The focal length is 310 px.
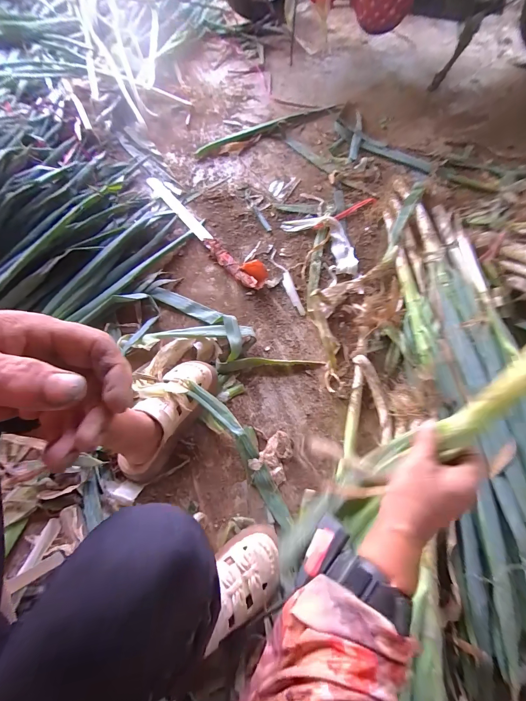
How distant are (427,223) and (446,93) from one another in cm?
64.7

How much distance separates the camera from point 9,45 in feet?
3.54

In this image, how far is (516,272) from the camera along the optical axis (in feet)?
2.28

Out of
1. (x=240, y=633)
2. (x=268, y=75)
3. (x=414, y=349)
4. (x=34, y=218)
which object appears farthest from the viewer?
(x=268, y=75)

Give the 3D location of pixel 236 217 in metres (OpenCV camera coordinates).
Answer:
(-0.074, -0.376, 0.849)

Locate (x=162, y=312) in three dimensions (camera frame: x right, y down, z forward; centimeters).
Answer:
(-24.9, -9.9, 76.5)

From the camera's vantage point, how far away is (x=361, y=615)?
24.2 centimetres

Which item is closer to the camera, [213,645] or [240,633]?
[213,645]

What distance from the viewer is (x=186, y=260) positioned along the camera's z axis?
80.8 cm

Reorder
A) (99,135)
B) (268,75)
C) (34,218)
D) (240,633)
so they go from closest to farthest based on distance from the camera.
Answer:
(240,633) < (34,218) < (99,135) < (268,75)

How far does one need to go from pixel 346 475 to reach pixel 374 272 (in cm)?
53.1

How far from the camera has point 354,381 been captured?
0.66 metres

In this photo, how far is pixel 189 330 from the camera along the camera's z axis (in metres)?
0.70

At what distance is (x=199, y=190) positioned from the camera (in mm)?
889

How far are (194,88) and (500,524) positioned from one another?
144.2cm

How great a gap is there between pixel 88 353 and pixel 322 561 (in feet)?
0.91

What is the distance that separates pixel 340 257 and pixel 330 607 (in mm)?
713

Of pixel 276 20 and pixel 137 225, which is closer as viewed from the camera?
pixel 137 225

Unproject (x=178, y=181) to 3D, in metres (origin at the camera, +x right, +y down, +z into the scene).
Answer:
(-0.255, -0.514, 0.911)

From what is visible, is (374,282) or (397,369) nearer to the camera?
(397,369)

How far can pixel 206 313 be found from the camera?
751 mm

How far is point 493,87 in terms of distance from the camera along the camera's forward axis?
3.097 ft

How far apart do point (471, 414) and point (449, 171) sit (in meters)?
0.91
